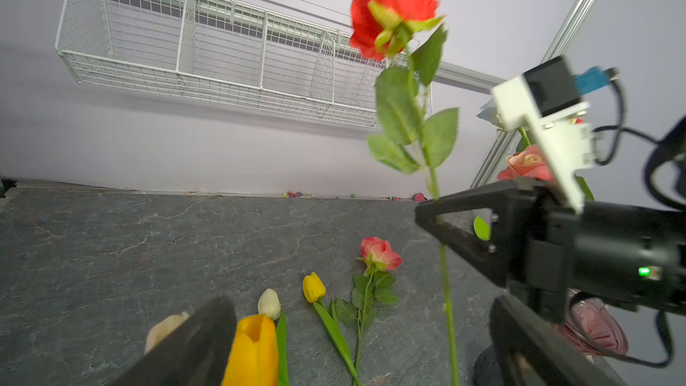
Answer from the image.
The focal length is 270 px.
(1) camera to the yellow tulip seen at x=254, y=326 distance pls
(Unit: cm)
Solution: 12.3 centimeters.
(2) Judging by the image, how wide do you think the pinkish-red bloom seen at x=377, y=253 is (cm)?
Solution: 7.7 centimeters.
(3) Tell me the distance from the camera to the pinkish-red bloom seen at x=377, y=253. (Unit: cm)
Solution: 56.6 centimeters.
